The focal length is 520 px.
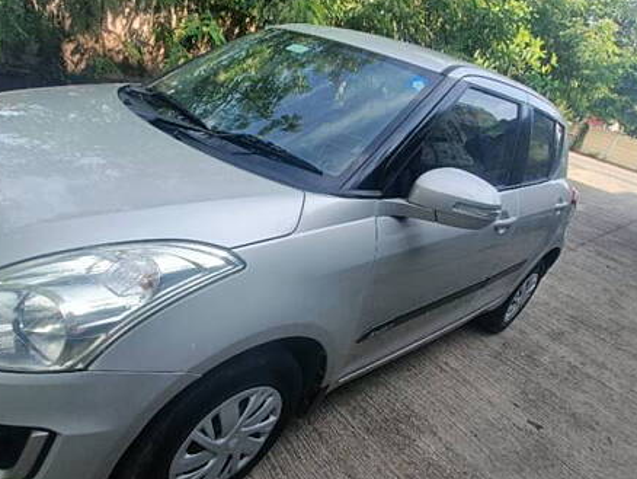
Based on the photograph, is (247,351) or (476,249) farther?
(476,249)

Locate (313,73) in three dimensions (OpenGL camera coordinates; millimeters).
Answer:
(-29, 764, -2426)

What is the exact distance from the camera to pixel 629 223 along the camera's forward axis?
32.3 ft

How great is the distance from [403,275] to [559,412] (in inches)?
70.8

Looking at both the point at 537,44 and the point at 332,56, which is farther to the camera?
the point at 537,44

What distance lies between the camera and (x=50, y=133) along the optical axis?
180cm

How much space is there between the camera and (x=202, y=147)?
194cm

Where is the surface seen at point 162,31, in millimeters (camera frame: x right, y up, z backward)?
(-1651, 2184, -5413)

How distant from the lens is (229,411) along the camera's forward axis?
1.66 meters

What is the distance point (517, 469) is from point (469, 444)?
0.79ft

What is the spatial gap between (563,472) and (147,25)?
5.59 metres

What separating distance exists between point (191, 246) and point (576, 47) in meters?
9.18

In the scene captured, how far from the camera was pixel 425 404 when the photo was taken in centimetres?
288

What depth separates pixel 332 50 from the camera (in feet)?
8.41

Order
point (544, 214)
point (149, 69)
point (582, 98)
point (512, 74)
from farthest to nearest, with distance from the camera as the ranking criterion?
point (582, 98) → point (512, 74) → point (149, 69) → point (544, 214)

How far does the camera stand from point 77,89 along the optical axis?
2.47 metres

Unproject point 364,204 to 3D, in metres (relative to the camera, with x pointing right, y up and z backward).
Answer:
(0.16, 0.12, -1.88)

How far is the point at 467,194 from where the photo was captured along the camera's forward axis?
192 cm

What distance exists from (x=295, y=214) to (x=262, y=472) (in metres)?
1.14

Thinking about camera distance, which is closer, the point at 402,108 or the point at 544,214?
the point at 402,108

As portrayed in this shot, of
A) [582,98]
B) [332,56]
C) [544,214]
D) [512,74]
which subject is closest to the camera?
[332,56]

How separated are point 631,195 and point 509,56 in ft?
32.2

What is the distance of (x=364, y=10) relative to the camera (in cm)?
580
